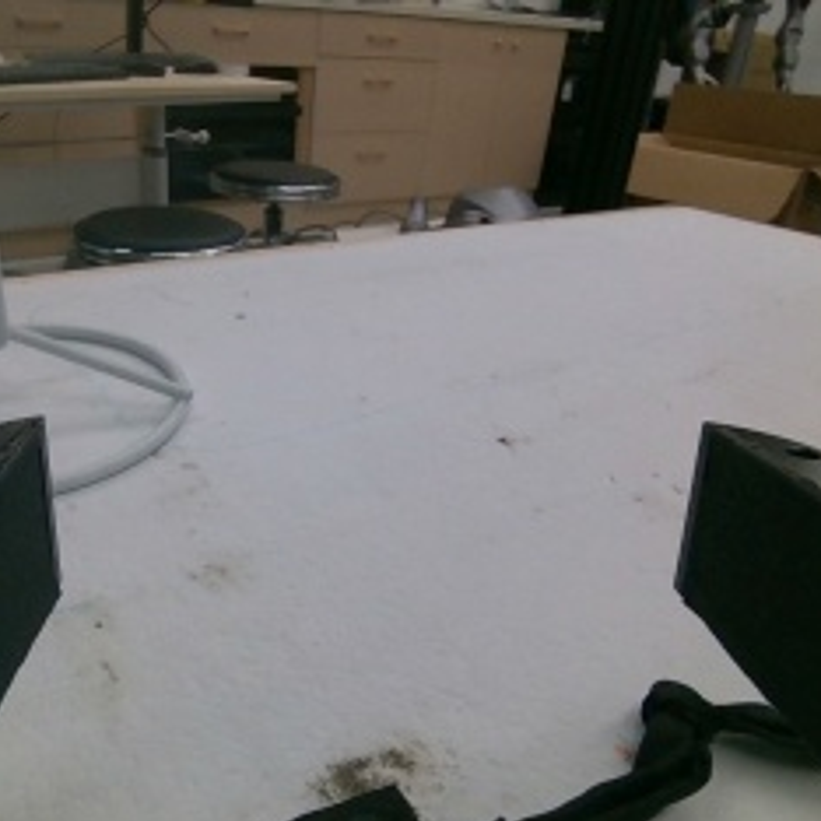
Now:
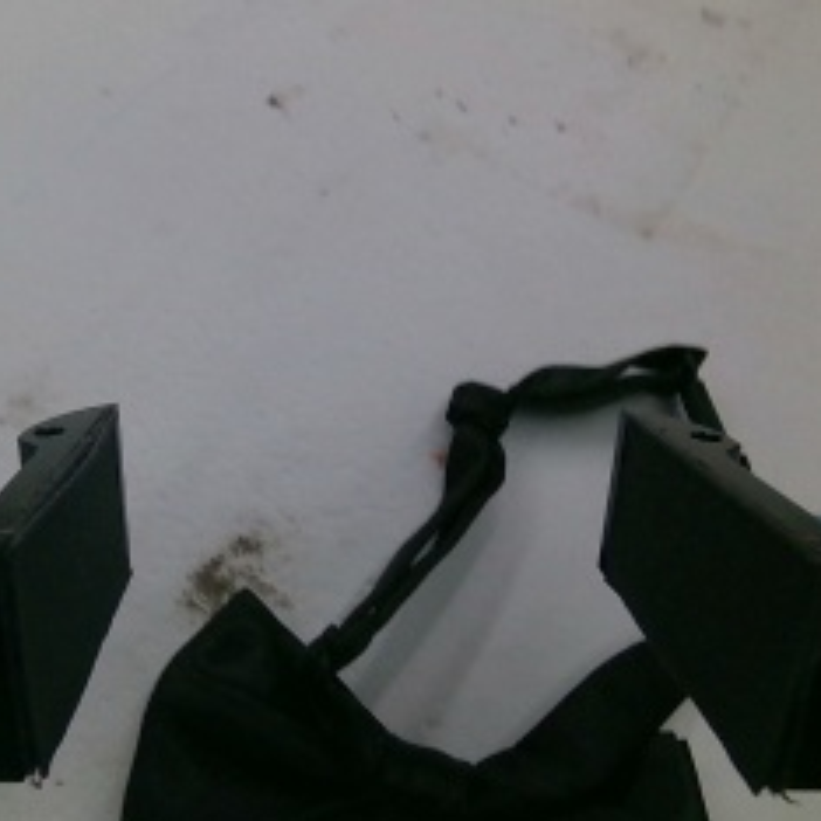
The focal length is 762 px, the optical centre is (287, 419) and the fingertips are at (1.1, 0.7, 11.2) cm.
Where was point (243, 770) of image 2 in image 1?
out of view
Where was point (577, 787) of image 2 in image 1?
out of view
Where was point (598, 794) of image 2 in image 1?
out of view
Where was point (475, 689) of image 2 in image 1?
out of view
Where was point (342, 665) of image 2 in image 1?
out of view
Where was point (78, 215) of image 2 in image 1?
[315, 463]
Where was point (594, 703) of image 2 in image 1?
out of view
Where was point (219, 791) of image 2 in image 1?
out of view
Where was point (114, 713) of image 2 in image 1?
out of view
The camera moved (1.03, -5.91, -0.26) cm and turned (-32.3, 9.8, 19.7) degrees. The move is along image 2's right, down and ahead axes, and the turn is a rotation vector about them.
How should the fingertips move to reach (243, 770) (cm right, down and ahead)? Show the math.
Match in image 1: out of view, so can't triangulate
Depth by eye ~ 14.5 cm
Right of the camera = (x - centre x) * depth / focal length = (243 - 287) * 14.5 / 762 = -0.8 cm
Down from the camera = (y - centre y) * depth / focal length = (770 - 419) * 14.5 / 762 = 6.7 cm
Offset = (right, down, depth) - fingertips = (-0.8, 6.7, 14.5) - (1.1, 0.7, 11.2) = (-1.9, 6.0, 3.3) cm
Between the fingers? no
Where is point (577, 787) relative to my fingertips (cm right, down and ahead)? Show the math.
Match in image 1: out of view, so can't triangulate
Depth by eye ~ 13.8 cm
Right of the camera = (x - centre x) * depth / focal length = (577 - 287) * 13.8 / 762 = 5.3 cm
Down from the camera = (y - centre y) * depth / focal length = (787 - 419) * 13.8 / 762 = 6.7 cm
Offset = (right, down, depth) - fingertips = (5.3, 6.7, 13.8) - (1.1, 0.7, 11.2) = (4.2, 6.0, 2.6) cm
Between the fingers? no
